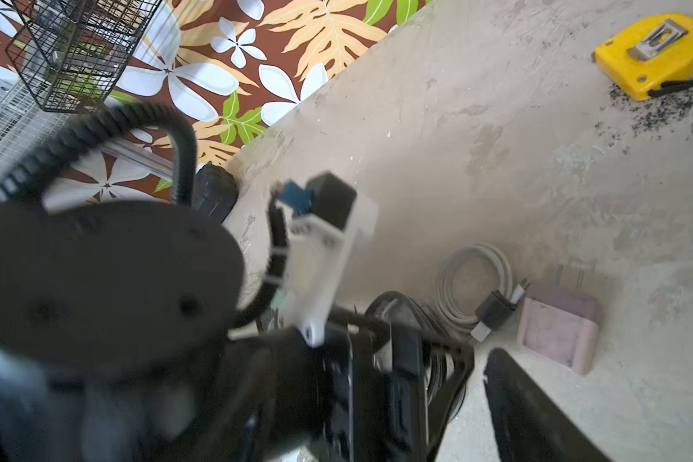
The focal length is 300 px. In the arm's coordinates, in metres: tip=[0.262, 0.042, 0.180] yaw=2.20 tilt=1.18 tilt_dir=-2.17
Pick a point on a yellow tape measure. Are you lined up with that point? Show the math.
Yellow tape measure: pixel (654, 53)
Where the gripper would land, going straight down: (539, 393)
Error right in the image: about 0.141 m
Error up in the image: about 0.198 m
Image right, in the arm's axes = (cos(yaw), sin(yaw)) = (cos(2.20), sin(2.20)) = (-0.589, 0.808)
Image up, in the arm's axes = (-sin(yaw), cos(yaw)) = (-0.808, -0.589)
Move = error right * image right + error up * image up = 0.141 * (-0.589, 0.808) + 0.198 * (-0.808, -0.589) = (-0.243, -0.003) m
Goal = tip + move = (0.262, 0.042) + (-0.243, -0.003) = (0.019, 0.039) m
Distance to move = sqrt((-0.243)^2 + (-0.003)^2) = 0.243 m
Lined up (within 0.02 m)? 0.243 >= 0.02, so no
